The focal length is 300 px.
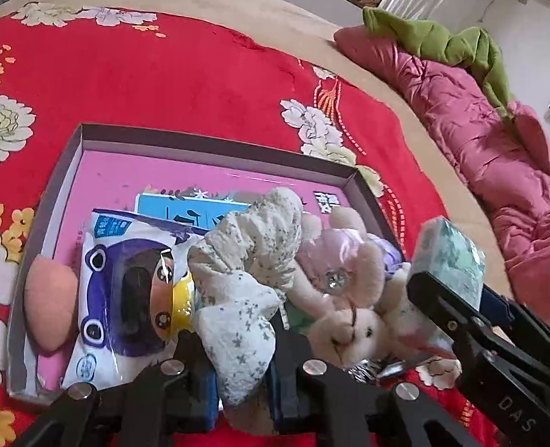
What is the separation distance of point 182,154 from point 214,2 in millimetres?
818

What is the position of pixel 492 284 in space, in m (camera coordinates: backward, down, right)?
(-0.438, 0.106, 0.397)

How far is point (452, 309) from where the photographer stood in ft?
0.42

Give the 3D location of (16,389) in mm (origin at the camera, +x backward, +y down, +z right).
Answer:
(-88, 80, -121)

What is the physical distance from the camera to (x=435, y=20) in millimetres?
2249

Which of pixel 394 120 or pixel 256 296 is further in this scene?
pixel 394 120

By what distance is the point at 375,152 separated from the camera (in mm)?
463

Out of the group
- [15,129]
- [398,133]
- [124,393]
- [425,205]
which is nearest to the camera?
[124,393]

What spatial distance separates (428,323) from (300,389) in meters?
0.11

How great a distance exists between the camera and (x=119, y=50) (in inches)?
13.42

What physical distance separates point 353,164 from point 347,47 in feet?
2.49

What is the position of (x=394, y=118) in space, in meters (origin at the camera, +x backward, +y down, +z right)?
(-0.602, -0.229, 0.266)

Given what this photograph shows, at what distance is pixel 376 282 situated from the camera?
0.541 ft

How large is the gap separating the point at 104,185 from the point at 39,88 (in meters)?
0.17

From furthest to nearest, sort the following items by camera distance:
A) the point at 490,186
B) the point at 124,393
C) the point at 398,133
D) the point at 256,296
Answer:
the point at 490,186, the point at 398,133, the point at 256,296, the point at 124,393

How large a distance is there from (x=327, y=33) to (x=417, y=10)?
2.07 metres

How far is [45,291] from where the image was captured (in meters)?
0.12

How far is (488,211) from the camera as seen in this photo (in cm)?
65.3

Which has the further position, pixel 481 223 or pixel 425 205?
pixel 481 223

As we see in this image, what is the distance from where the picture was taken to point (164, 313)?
0.433 feet

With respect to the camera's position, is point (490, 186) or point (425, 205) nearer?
point (425, 205)

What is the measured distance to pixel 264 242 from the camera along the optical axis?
10.6cm

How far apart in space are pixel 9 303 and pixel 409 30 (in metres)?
1.14
